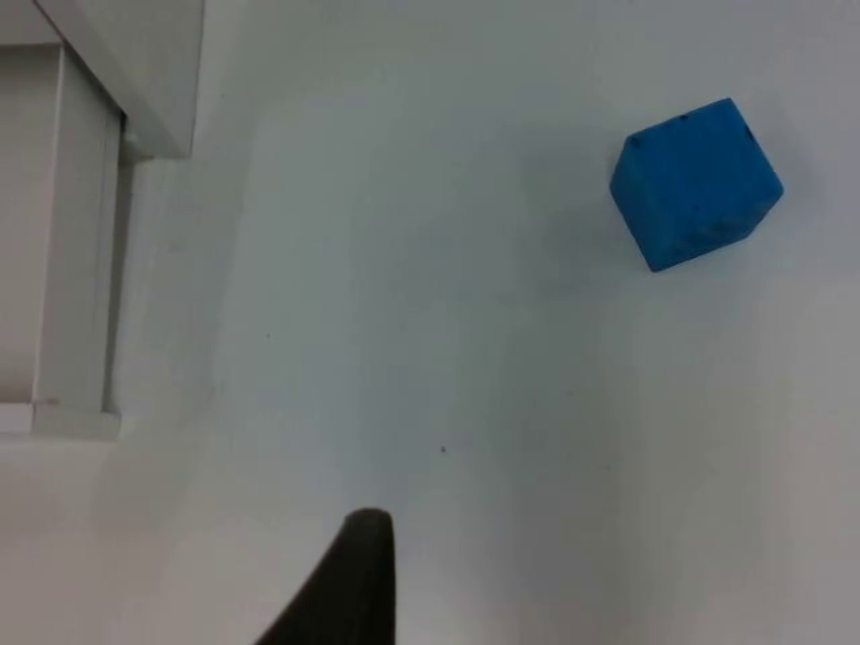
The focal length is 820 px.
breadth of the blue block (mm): 68
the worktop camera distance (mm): 387
